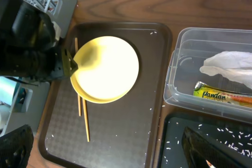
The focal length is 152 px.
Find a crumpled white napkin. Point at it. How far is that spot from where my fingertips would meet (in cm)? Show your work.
Where the fingertips would meet: pixel (105, 138), depth ≈ 9.5 cm
Crumpled white napkin: pixel (230, 67), depth ≈ 30.0 cm
Forward = object depth − fingertip depth = 30.0 − 9.5 = 20.5 cm
Right of the fingertips ≈ 25.1 cm
Down from the fingertips ≈ -6.6 cm
Distance = √(forward² + right² + down²) = √(20.5² + 25.1² + (-6.6)²) = 33.1 cm
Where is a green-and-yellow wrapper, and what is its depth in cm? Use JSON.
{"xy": [224, 95], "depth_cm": 30.7}
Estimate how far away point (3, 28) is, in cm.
20.1
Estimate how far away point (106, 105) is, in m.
0.391
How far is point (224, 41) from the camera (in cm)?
27.8
